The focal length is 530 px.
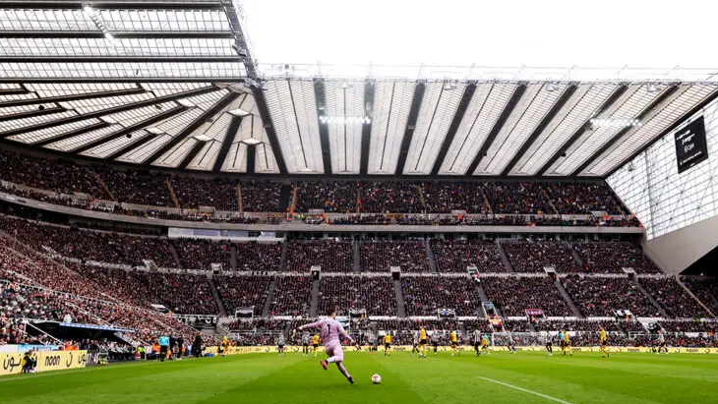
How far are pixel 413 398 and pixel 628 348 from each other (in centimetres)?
4170

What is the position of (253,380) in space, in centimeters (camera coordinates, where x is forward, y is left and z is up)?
(1380, 278, -470)

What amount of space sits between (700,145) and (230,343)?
45.4 metres

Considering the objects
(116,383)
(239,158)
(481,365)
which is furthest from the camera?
(239,158)

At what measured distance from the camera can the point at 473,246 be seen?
209 feet

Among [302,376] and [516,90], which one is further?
[516,90]

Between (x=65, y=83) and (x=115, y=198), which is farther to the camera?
(x=115, y=198)

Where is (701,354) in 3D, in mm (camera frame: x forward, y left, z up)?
(35591, -22995, -10231)

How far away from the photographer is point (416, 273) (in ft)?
192

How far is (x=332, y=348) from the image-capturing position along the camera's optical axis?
1207cm

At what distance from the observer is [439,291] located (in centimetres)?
5496

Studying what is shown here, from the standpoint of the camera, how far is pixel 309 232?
65542mm

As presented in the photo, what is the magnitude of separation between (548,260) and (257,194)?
36492 millimetres

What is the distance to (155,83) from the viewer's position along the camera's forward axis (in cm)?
4000

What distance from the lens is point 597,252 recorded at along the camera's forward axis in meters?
62.9

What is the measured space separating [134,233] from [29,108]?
783 inches

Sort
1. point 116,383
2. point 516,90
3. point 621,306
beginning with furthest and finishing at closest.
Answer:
point 621,306 → point 516,90 → point 116,383

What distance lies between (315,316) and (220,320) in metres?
9.03

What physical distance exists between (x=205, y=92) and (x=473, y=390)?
37695 millimetres

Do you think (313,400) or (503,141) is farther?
(503,141)

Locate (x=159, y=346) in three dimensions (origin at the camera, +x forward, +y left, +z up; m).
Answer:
(31.42, 11.94, -8.66)

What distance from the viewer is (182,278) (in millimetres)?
55442

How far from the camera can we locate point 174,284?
53906 millimetres
